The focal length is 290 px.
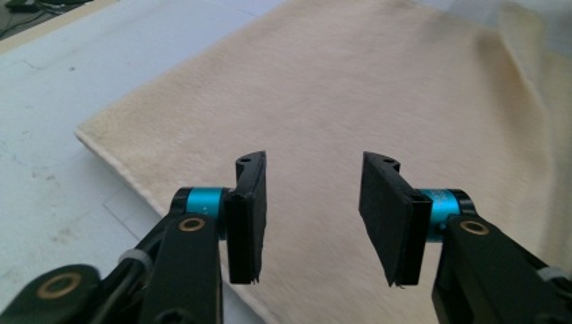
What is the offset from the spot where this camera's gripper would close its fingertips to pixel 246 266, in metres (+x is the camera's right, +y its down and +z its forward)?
(-0.020, 0.020, -0.036)

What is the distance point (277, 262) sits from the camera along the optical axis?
17.8 cm

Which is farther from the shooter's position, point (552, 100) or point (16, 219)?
point (552, 100)

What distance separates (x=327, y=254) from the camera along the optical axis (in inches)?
7.07

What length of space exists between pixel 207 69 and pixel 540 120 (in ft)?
0.993

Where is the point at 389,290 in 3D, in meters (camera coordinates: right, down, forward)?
(0.059, 0.074, 0.166)

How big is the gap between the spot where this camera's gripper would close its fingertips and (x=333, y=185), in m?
0.099

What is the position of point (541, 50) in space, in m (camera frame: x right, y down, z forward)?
(0.264, -0.115, 0.300)

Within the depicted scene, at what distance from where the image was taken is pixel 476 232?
0.220ft

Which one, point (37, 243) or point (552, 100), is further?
point (552, 100)

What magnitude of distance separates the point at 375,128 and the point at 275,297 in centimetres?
15.1

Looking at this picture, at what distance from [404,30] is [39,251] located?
386mm

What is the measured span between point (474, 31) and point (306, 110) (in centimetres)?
22.7

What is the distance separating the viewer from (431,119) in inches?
9.69

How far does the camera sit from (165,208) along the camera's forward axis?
0.198 m

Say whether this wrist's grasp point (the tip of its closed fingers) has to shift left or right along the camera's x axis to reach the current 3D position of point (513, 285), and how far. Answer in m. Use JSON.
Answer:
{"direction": "right", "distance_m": 0.031}

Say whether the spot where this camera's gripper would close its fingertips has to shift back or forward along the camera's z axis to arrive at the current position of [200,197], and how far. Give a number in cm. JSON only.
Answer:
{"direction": "back", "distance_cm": 3.2}

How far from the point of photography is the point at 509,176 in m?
0.211

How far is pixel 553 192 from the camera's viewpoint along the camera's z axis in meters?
0.202

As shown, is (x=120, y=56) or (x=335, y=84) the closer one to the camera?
(x=335, y=84)

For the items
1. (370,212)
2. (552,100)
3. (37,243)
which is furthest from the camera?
(552,100)

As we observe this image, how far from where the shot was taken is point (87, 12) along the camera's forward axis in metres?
0.376

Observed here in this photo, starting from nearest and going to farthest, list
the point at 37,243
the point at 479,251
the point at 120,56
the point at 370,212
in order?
the point at 479,251 < the point at 370,212 < the point at 37,243 < the point at 120,56

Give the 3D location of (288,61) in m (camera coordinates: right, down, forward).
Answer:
(0.002, -0.103, 0.299)

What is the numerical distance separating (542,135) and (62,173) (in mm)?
379

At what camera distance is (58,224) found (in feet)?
0.644

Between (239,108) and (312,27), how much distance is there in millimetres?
151
